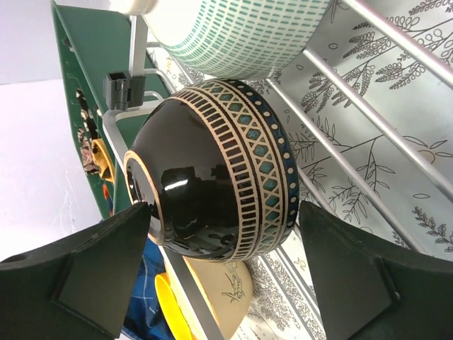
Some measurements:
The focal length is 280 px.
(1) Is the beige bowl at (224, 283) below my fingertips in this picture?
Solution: Yes.
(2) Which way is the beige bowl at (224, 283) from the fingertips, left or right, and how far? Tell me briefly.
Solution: Something like 0.1 cm to the left.
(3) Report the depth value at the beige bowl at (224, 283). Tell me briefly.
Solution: Somewhere near 24.6 cm.
